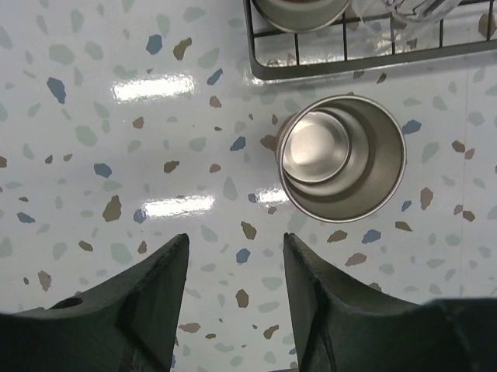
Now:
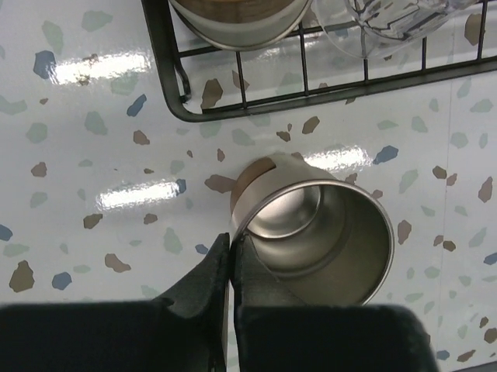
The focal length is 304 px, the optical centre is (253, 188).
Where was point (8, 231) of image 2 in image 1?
[109, 169]
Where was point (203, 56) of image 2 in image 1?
[270, 39]
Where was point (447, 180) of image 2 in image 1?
[465, 153]
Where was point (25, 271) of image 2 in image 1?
[115, 204]
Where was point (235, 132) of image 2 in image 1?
[287, 102]
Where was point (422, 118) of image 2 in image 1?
[442, 98]
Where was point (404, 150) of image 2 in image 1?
[427, 125]
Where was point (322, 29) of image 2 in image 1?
[360, 19]
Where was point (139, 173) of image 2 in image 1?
[210, 130]
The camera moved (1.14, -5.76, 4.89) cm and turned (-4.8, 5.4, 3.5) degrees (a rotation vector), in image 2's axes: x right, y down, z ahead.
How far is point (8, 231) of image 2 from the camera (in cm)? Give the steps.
Same point in image 1: (109, 169)
Lens distortion: small
Without the rotation = (109, 169) rotated by (4.8, -5.4, -3.5) degrees = (69, 152)
Disparity in y = 152 - 231 = -79 px
Pixels from centre = 152 - 188 = -36 px
Depth = (focal length * move down - pixels from centre * move ahead) / disparity = (304 * (-5.76) - (-36) * 4.89) / (-79) = (-1751.04 - (-176.04)) / (-79) = -1575 / (-79) = 19.9 cm
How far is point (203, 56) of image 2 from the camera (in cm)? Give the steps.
Same point in image 1: (270, 39)
Lens distortion: small
Without the rotation = (270, 39) rotated by (4.8, -5.4, -3.5) degrees = (231, 6)
Disparity in y = 6 - 56 = -50 px
Pixels from centre = 6 - 188 = -182 px
Depth = (focal length * move down - pixels from centre * move ahead) / disparity = (304 * (-5.76) - (-182) * 4.89) / (-50) = (-1751.04 - (-889.98)) / (-50) = -861.06 / (-50) = 17.2 cm
